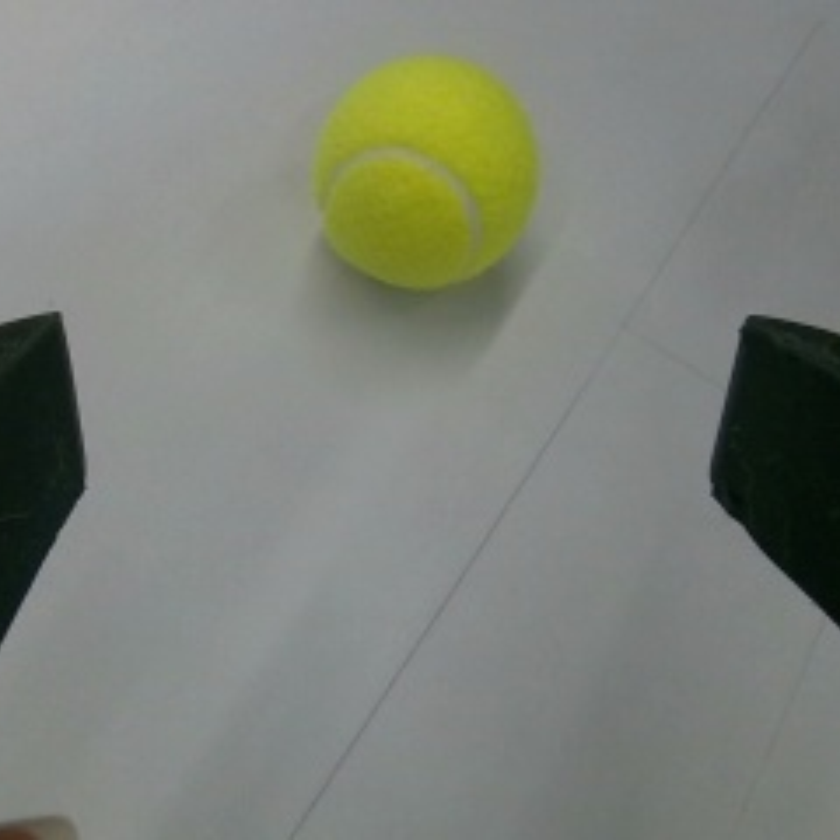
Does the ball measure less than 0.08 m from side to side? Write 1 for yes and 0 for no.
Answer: 1
